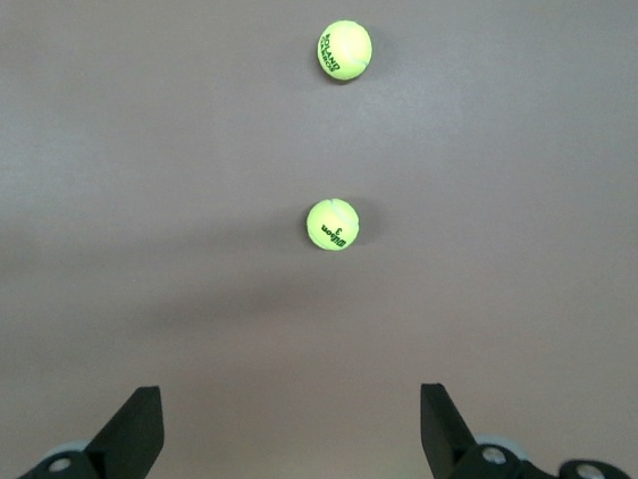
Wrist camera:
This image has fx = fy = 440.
What depth does the camera see the spot at pixel (176, 91) at?

The camera is 0.591 meters from the spot at pixel (176, 91).

Tell me the distance between the camera and the spot at pixel (3, 90).

It's 0.598 meters away.

Taking depth into account, what's the distance between the spot at pixel (528, 81) and the spot at pixel (3, 90)?

About 0.712 meters apart.

